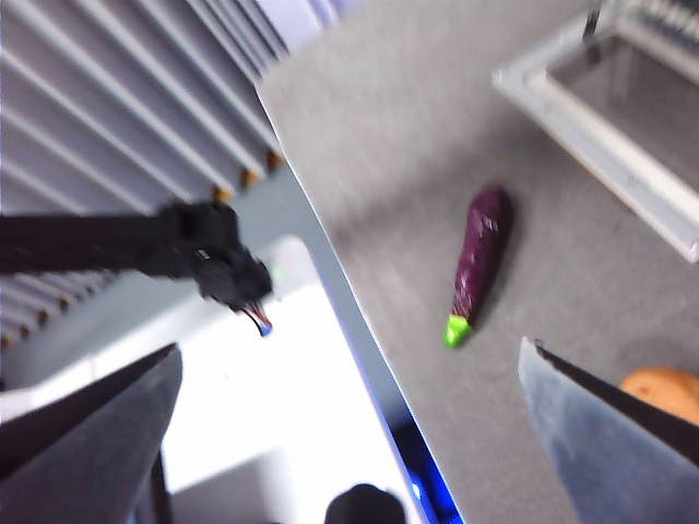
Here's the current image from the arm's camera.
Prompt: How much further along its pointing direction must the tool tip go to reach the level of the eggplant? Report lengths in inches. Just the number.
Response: 13.1

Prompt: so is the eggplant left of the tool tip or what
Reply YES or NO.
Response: NO.

